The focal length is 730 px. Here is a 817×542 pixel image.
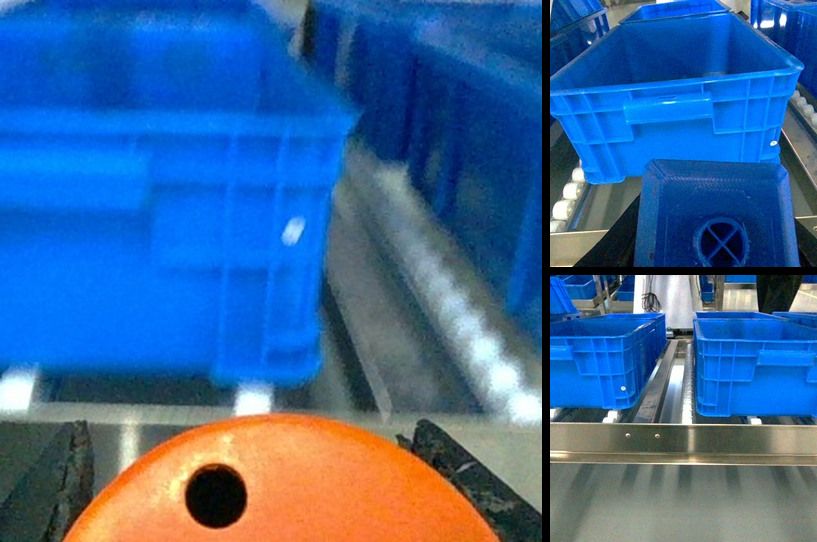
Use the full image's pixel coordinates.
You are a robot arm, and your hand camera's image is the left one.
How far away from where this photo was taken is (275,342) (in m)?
0.431

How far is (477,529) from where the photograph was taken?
7.1 centimetres

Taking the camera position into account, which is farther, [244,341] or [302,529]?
[244,341]

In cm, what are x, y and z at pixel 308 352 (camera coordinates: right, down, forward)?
(2.2, 5.0, 44.7)

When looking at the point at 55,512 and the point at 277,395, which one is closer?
the point at 55,512

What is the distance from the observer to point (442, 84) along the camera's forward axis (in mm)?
721

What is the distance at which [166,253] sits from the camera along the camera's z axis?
1.309ft

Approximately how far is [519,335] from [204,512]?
0.491 m

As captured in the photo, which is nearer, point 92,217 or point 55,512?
point 55,512

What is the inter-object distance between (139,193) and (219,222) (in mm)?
50

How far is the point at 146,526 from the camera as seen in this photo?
6.6 cm

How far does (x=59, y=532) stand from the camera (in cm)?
7.2

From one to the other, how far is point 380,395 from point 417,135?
16.22 inches

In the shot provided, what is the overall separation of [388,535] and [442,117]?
0.687 m

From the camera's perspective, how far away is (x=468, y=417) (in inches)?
17.63

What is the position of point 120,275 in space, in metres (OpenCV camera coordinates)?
(-0.085, 0.003, 0.402)

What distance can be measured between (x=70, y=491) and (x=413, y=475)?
0.124 feet

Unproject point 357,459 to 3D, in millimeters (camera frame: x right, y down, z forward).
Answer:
(8, 18, 72)

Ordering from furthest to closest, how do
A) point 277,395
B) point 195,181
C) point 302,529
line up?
1. point 277,395
2. point 195,181
3. point 302,529

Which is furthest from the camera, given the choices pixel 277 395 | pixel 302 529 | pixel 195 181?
pixel 277 395

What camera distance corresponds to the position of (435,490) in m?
0.072

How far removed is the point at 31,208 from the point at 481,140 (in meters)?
0.384

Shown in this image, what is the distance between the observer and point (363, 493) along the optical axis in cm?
7.0
